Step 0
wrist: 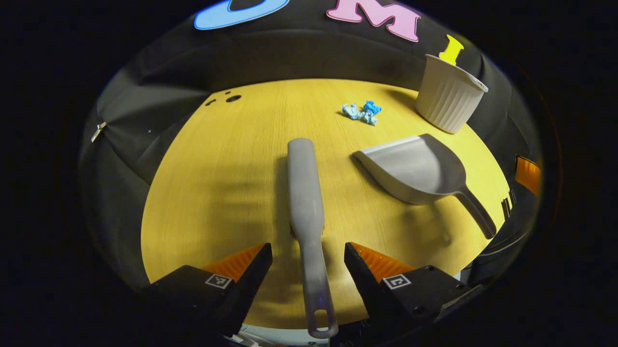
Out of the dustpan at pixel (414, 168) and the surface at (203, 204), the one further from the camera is the dustpan at pixel (414, 168).
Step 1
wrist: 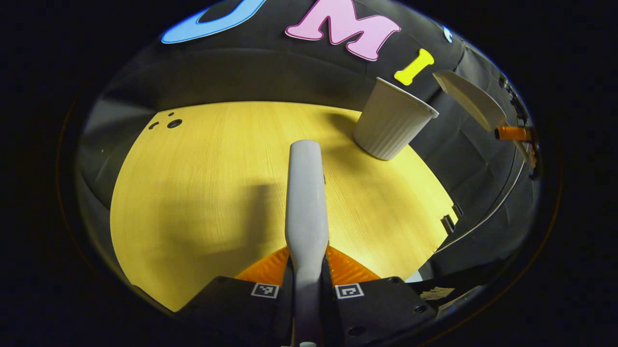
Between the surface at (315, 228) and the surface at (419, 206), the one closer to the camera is the surface at (315, 228).
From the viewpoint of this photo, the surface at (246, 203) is 25 cm away.
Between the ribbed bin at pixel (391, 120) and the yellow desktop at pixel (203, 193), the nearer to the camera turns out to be the yellow desktop.
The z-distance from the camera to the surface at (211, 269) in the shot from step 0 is 8 cm.
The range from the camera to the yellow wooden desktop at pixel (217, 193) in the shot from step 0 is 22 cm.
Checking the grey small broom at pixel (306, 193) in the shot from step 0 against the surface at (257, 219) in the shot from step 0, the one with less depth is the grey small broom at pixel (306, 193) in the shot from step 0.
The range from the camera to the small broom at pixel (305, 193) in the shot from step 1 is 13 cm.
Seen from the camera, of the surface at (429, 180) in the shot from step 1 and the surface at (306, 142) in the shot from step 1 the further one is the surface at (429, 180) in the shot from step 1.
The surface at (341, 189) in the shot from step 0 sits 23 cm from the camera.
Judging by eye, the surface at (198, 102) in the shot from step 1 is 41 cm from the camera.
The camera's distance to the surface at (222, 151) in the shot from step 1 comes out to 31 cm.
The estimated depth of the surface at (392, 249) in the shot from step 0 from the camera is 17 cm.
